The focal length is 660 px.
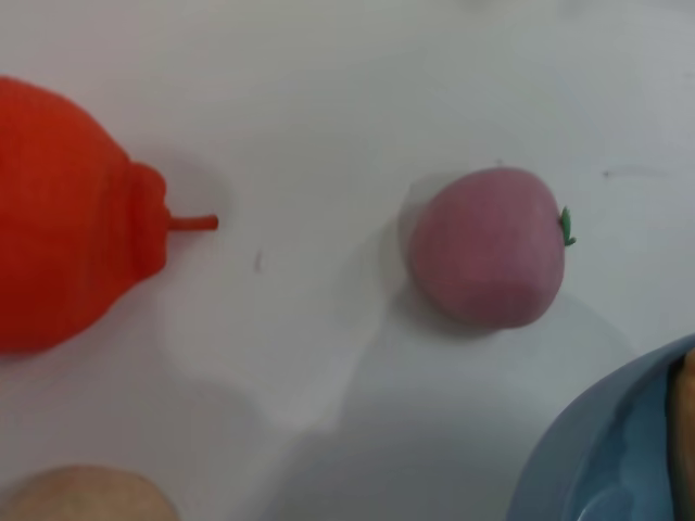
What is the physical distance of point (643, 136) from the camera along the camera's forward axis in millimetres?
315

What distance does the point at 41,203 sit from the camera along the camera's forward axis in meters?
0.179

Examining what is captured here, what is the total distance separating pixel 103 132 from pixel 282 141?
75mm

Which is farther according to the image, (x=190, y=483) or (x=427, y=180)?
(x=427, y=180)

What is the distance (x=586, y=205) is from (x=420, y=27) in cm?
10.9

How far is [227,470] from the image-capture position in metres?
0.226

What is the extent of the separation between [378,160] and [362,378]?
9.1cm

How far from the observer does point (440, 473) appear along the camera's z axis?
24.5 centimetres

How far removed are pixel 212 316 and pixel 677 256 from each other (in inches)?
8.19

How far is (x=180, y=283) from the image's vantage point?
0.786 feet

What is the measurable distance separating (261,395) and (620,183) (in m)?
0.189

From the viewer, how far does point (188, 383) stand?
0.757 feet

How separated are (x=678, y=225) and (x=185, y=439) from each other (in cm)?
23.5

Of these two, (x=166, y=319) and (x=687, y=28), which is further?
(x=687, y=28)

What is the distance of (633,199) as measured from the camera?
303 mm

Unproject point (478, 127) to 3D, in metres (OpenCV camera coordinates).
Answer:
(0.061, -0.060, 0.292)

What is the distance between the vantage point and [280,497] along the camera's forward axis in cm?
22.8

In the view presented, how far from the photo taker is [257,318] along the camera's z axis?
24.3 cm

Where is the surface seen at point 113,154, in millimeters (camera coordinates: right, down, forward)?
(-72, -35, 211)

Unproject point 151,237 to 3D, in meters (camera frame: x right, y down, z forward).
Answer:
(-0.062, -0.009, 0.219)

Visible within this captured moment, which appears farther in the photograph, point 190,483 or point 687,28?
point 687,28
